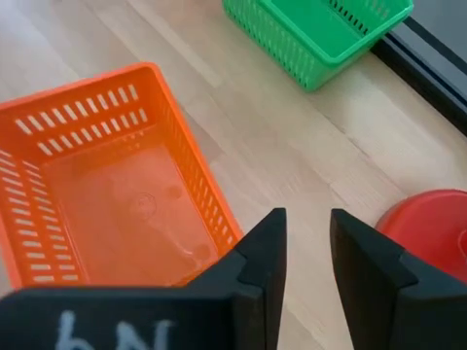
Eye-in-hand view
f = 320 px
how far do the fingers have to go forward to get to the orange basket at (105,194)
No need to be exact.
Close to 12 cm.
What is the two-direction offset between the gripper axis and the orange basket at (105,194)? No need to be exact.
It's 14 cm to the left and 4 cm down.
